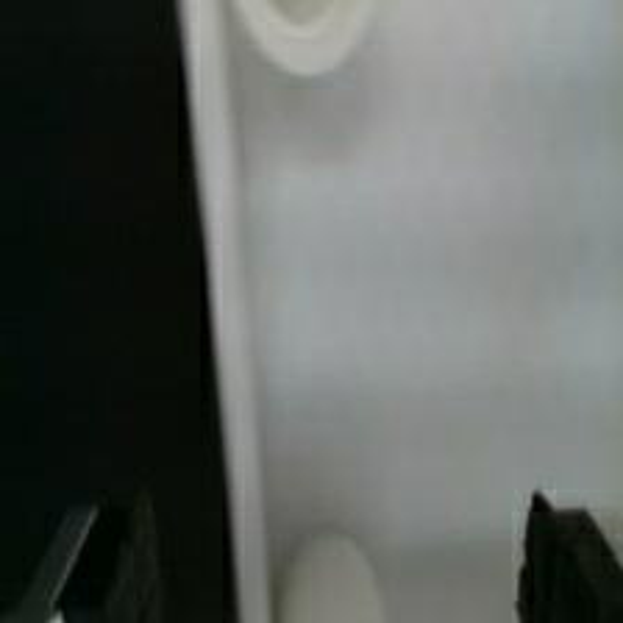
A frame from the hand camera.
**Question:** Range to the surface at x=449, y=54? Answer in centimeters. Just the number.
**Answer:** 12.7

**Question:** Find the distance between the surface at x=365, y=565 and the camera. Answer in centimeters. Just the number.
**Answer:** 15.4

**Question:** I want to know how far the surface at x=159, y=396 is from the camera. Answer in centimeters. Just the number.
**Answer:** 13.9

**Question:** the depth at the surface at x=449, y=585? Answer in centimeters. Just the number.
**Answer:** 15.9

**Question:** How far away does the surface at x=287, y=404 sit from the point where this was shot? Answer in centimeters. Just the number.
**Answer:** 14.1

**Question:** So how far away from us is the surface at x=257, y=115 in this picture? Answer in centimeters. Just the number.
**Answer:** 12.6

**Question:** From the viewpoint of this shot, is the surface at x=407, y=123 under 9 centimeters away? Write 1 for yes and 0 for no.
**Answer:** 0

